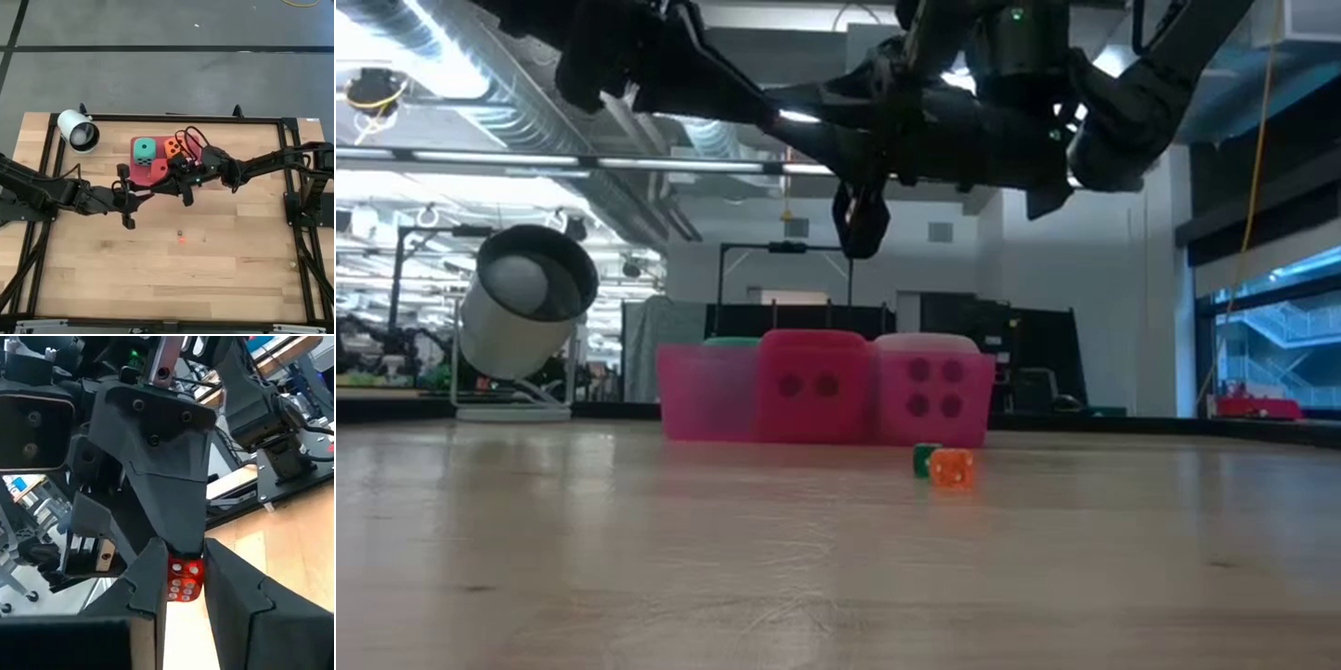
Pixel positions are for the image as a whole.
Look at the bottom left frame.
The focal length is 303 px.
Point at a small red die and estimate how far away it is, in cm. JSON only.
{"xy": [186, 579], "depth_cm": 10.6}
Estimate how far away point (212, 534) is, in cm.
52.7
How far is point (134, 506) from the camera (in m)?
0.158
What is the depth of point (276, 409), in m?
0.399
